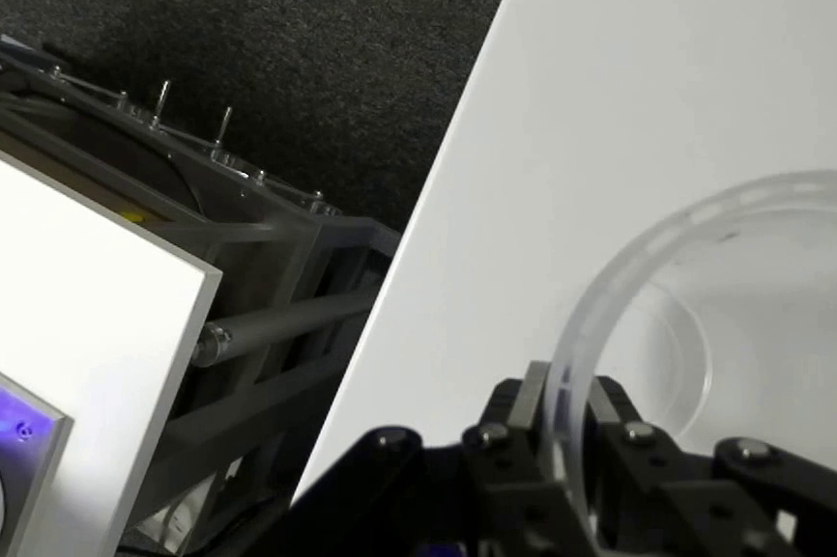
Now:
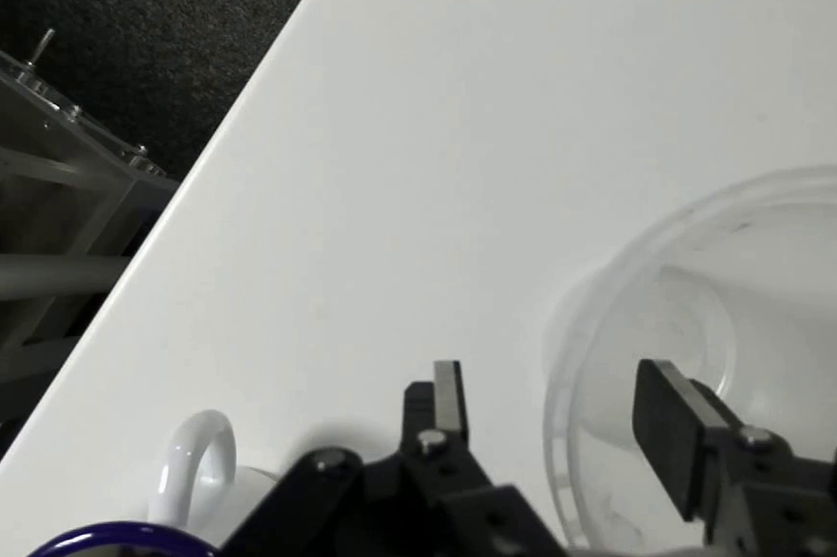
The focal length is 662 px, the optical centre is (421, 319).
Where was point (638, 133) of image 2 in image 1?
[803, 131]
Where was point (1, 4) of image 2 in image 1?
[184, 94]
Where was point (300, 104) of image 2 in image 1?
[479, 172]
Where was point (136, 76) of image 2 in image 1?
[301, 129]
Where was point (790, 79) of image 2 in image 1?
out of view
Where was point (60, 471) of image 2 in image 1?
hidden
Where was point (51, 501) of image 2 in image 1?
hidden
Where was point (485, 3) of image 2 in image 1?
[630, 46]
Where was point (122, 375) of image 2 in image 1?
[371, 418]
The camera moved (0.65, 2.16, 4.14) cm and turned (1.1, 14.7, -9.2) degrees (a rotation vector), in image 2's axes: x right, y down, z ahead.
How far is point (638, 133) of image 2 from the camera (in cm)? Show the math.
In image 1: (803, 131)
Lens distortion: small
Corrected for the turn = (803, 131) rotated by (-1.1, -14.7, 9.2) degrees = (622, 207)
Shift in y = 207 - 133 = 74 px
Pixels from centre = 207 - 319 = -112 px
Depth = (focal length * move down - pixels from centre * move ahead) / shift = (662 * 2.16 - (-112) * 4.14) / 74 = (1429.92 - (-463.68)) / 74 = 1893.6 / 74 = 25.6 cm
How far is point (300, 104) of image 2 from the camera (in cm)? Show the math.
In image 1: (479, 172)
Lens distortion: small
Corrected for the turn = (479, 172) rotated by (-1.1, -14.7, 9.2) degrees = (331, 182)
Shift in y = 182 - 104 = 78 px
Pixels from centre = 182 - 319 = -137 px
Depth = (focal length * move down - pixels from centre * move ahead) / shift = (662 * 2.16 - (-137) * 4.14) / 78 = (1429.92 - (-567.18)) / 78 = 1997.1 / 78 = 25.6 cm
